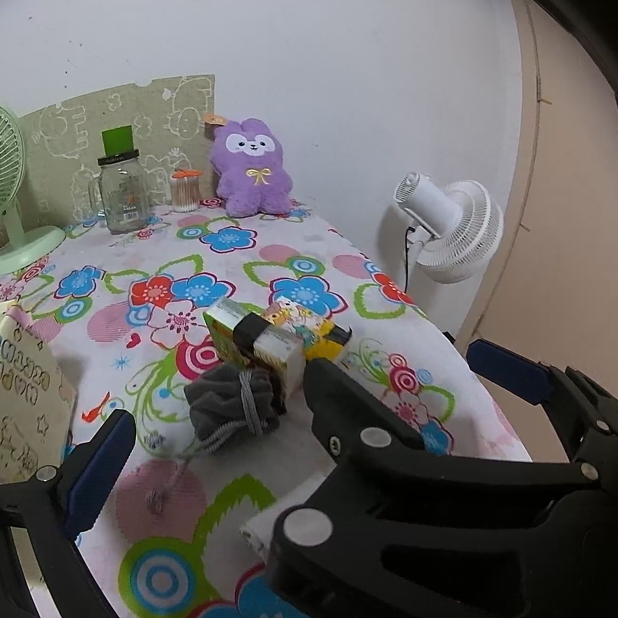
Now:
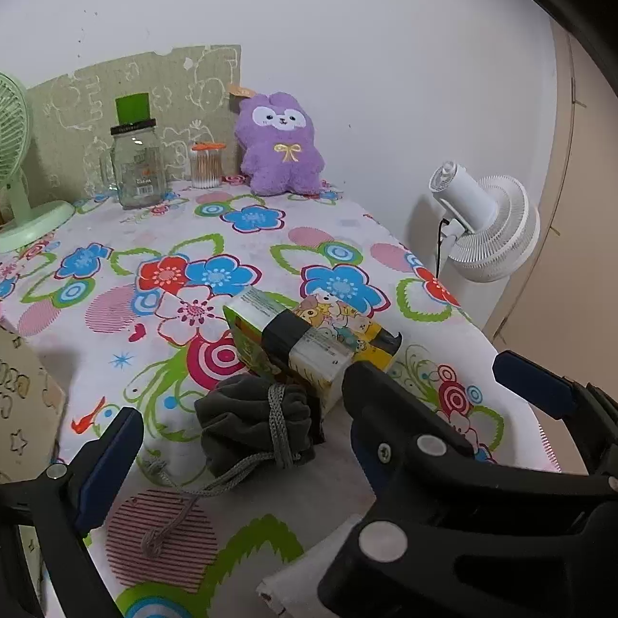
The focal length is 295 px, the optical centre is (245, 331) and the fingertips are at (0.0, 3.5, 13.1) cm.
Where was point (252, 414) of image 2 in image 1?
[227, 392]
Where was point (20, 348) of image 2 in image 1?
[42, 350]
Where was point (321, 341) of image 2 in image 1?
[278, 334]
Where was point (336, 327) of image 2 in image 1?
[295, 326]
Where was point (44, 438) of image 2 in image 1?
[60, 426]
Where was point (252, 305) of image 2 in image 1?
[225, 311]
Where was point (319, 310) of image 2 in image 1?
[281, 313]
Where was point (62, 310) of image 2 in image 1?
[65, 325]
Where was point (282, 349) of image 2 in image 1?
[250, 343]
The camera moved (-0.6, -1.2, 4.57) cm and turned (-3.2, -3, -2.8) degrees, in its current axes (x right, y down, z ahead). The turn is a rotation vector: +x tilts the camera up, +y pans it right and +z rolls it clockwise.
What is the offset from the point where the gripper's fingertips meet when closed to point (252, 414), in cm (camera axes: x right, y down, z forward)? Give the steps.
Same point in image 1: (227, 392)
Lens distortion: small
With the camera's turn undone = (227, 392) rotated by (3.2, 3, 2.8) degrees = (240, 374)
Shift in y = 374 − 414 = -40 px
Pixels from centre = 374 − 331 = 43 px
Depth = (focal length × move down − pixels from centre × move ahead) / shift = (295 × (-1.2) − 43 × 4.57) / (-40) = (-354 − 196.51) / (-40) = -550.51 / (-40) = 13.8 cm
Right of the camera = (x − centre x) × depth / focal length = (252 − 245) × 13.8 / 295 = 0.3 cm
Down from the camera = (y − centre y) × depth / focal length = (414 − 331) × 13.8 / 295 = 3.9 cm
From the fingertips = (right, down, depth) − fingertips = (0.3, 3.9, 13.8) − (0.0, 3.5, 13.1) = (0.3, 0.4, 0.7) cm
If I closed now, would that point be between the fingertips? maybe
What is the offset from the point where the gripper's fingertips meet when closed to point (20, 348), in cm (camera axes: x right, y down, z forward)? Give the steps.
Same point in image 1: (42, 350)
Lens distortion: too large to triangulate
Depth by eye ≈ 12.4 cm
Right of the camera ≈ -12.1 cm
Down from the camera ≈ 0.9 cm
From the fingertips = (right, down, depth) − fingertips = (-12.1, 0.9, 12.4) − (0.0, 3.5, 13.1) = (-12.1, -2.6, -0.7) cm
If I closed now, would that point be between the fingertips? no
